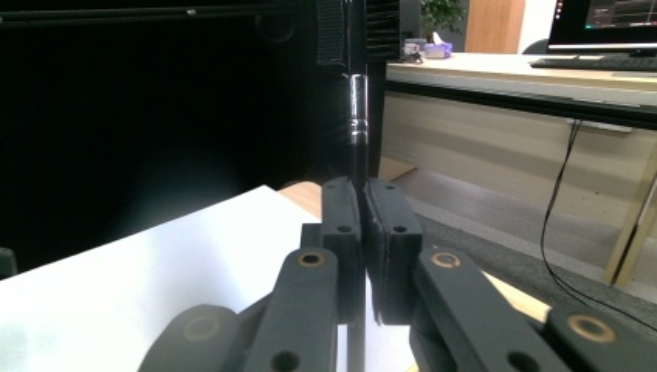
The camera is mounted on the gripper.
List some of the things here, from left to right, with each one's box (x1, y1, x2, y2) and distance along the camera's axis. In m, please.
black computer monitor: [0, 0, 350, 271], 0.846 m
wooden desk: [279, 183, 550, 322], 0.657 m
wooden desk: [383, 53, 657, 284], 1.331 m
tissue pack: [425, 42, 452, 59], 1.707 m
black keyboard: [530, 57, 657, 73], 1.156 m
black computer monitor: [547, 0, 657, 56], 1.369 m

